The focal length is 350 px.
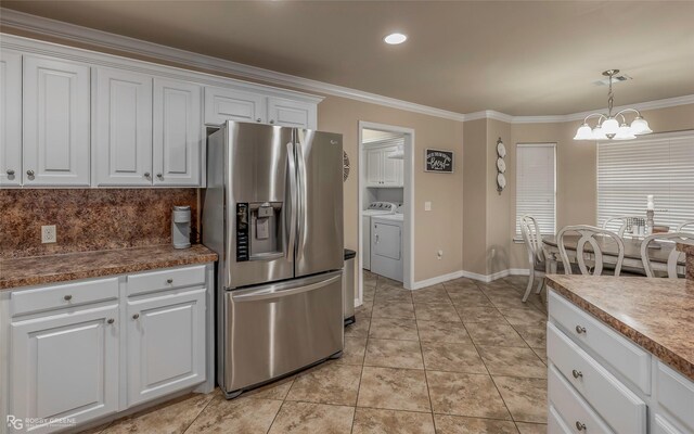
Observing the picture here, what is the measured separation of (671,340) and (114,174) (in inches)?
113

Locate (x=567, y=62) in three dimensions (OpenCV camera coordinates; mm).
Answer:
(1947, -1363, 3070)

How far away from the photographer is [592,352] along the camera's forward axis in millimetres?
1276

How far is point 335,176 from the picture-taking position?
2721 millimetres

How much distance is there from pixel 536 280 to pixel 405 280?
6.04 feet

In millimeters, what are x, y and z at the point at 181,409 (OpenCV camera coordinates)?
(-1046, 1217, 2201)

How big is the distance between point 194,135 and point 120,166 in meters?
0.53

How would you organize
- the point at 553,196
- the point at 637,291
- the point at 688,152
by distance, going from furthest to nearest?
the point at 553,196 > the point at 688,152 > the point at 637,291

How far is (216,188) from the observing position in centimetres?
239

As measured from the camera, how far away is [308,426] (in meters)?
2.03

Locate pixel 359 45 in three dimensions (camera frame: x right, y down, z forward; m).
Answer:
(0.10, -1.33, 2.69)

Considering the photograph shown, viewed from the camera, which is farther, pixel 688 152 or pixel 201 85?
pixel 688 152

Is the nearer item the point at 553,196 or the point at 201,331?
the point at 201,331

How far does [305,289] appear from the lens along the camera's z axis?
2.54 metres

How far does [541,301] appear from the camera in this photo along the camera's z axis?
4262 millimetres

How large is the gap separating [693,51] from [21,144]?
488 cm

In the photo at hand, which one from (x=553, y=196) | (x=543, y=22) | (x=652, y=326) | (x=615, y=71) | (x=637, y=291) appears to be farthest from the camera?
(x=553, y=196)

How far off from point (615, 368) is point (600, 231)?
2431 millimetres

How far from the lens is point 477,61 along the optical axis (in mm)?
3023

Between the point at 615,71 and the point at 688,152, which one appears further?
the point at 688,152

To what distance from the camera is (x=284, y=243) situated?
2439 millimetres

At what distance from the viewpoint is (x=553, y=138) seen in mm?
5258

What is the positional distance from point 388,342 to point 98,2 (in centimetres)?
323
